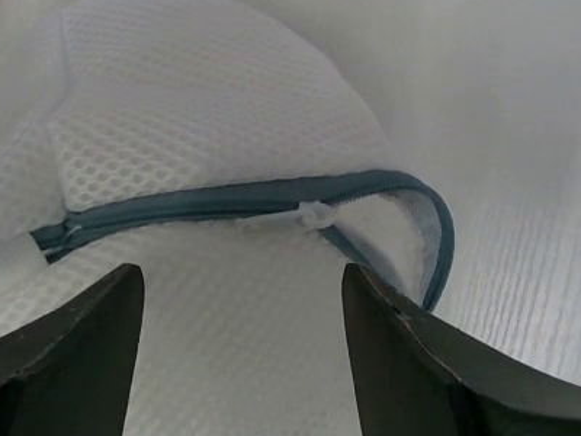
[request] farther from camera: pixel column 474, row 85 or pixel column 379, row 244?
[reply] Pixel column 474, row 85.
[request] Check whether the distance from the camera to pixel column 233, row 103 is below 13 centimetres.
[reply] No.
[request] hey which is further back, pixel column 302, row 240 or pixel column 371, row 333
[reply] Pixel column 302, row 240.
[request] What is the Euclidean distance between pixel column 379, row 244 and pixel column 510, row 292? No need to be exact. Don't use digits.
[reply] Twelve centimetres.
